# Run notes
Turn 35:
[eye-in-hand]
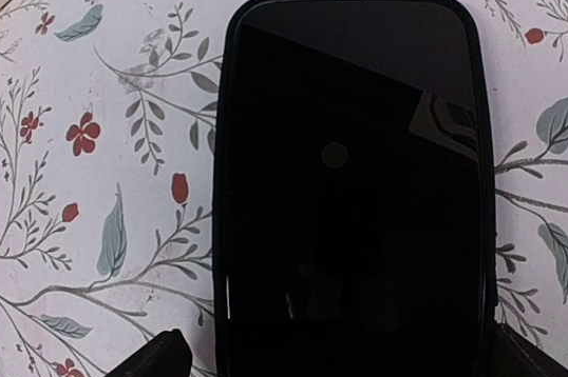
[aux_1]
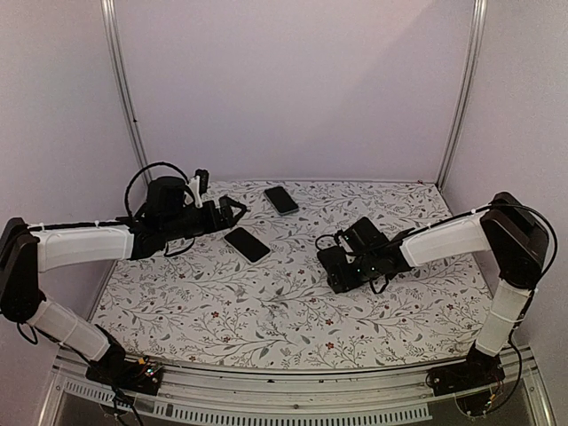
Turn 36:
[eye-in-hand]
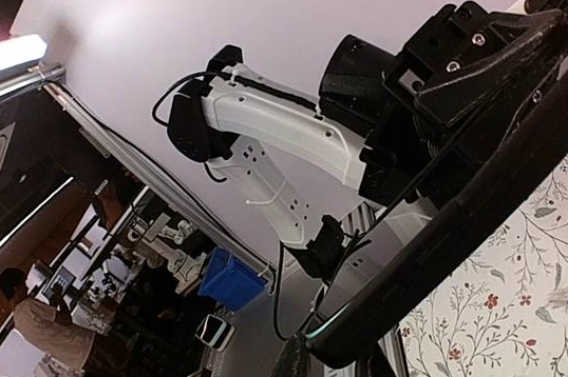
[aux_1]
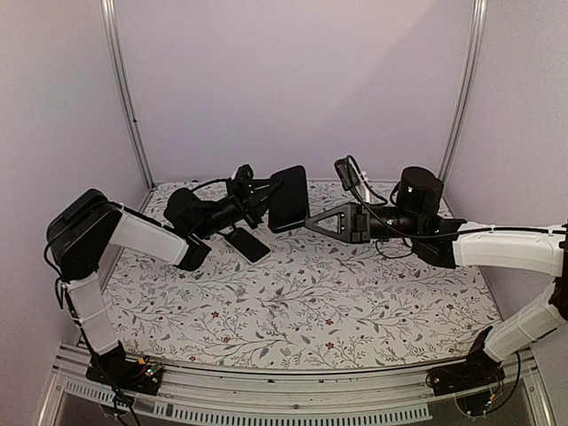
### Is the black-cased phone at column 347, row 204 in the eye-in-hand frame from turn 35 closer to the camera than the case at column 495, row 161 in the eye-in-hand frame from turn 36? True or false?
false

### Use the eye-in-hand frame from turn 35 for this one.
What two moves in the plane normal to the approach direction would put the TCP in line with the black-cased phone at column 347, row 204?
0cm right / 4cm up

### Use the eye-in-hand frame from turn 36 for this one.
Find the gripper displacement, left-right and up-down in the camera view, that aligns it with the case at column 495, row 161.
3cm right / 6cm up

